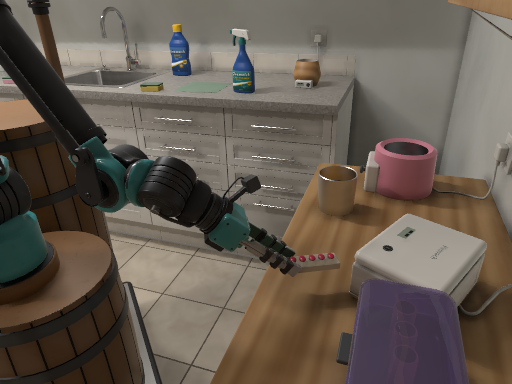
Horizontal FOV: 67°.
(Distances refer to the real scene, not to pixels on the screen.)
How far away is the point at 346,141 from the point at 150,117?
1.031 metres

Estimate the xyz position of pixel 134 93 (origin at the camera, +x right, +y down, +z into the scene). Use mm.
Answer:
(-572, -464, 1815)

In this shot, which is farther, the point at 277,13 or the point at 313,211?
the point at 277,13

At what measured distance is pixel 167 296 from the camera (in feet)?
6.219

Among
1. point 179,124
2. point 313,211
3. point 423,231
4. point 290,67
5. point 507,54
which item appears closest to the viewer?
point 423,231

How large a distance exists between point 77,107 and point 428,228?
0.660 meters

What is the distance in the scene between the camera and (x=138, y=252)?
7.314ft

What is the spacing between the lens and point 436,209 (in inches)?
39.52

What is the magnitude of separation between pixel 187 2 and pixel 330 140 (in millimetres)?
1219

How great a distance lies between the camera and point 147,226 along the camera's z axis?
232.0cm

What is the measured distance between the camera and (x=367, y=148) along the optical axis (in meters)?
2.200

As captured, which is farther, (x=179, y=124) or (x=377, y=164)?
(x=179, y=124)

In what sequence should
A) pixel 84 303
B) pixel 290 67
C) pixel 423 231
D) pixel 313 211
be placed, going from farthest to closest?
pixel 290 67 > pixel 313 211 > pixel 84 303 > pixel 423 231

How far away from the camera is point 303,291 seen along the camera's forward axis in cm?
73.9

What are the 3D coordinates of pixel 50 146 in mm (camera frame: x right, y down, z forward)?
(-566, -125, 1062)

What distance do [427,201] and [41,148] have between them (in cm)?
105.5

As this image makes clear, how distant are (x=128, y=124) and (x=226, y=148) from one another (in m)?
0.535

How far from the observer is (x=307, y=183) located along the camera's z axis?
5.835 feet

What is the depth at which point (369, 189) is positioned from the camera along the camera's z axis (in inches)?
42.93

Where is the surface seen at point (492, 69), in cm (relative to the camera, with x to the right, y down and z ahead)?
(77.4, -40.1, 126.2)

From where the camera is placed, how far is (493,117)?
117.3 centimetres

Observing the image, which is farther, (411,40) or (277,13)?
(277,13)

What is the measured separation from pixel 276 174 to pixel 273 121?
252 millimetres
